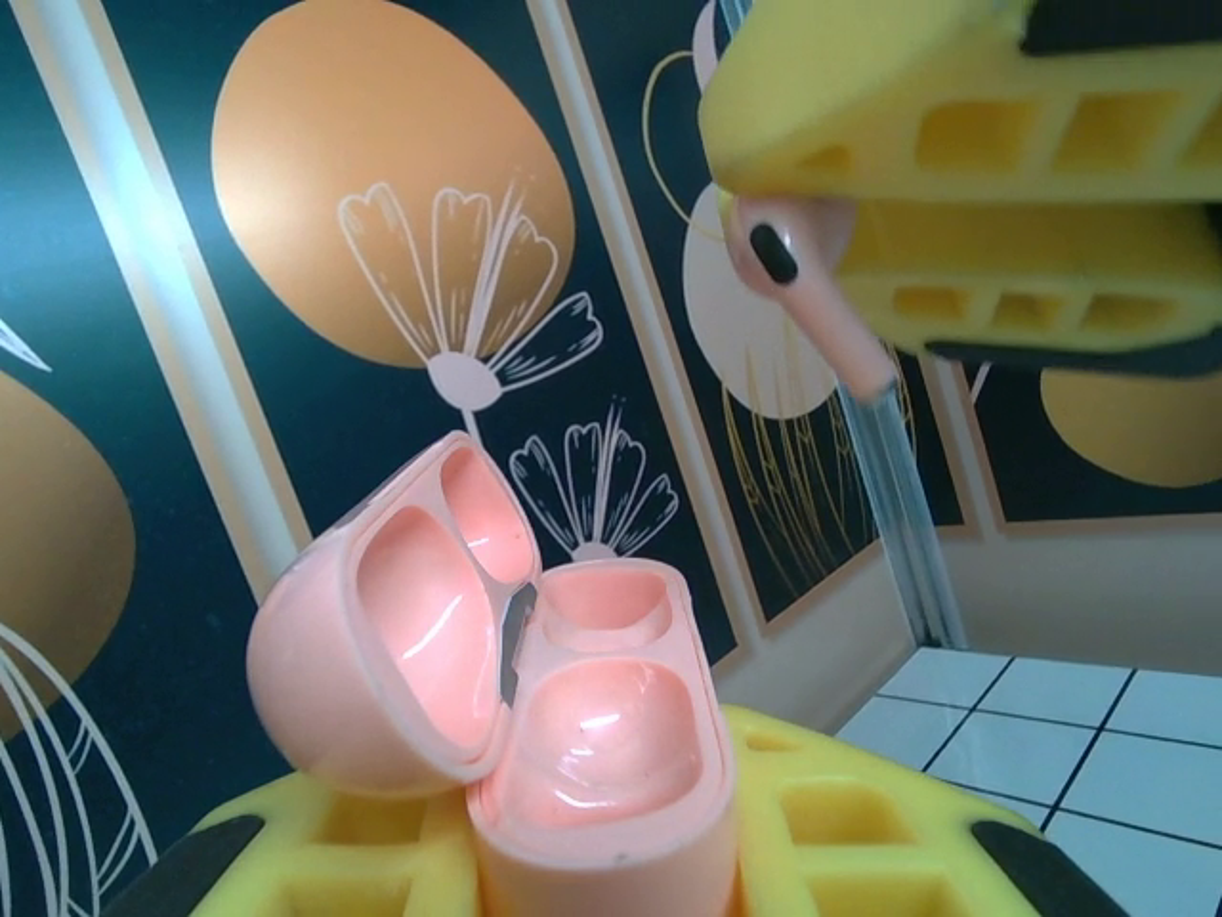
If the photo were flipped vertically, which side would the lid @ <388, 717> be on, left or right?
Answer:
left
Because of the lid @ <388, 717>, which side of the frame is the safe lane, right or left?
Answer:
right
